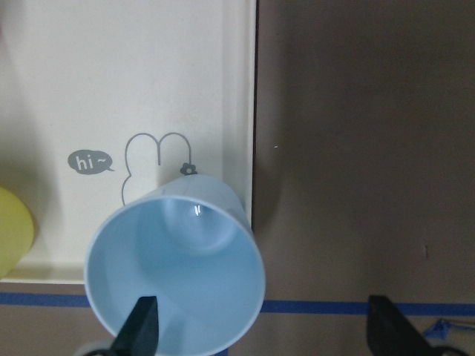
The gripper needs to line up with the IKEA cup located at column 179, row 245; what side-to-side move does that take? Left 5.3 cm.
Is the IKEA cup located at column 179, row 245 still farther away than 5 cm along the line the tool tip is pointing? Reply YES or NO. YES.
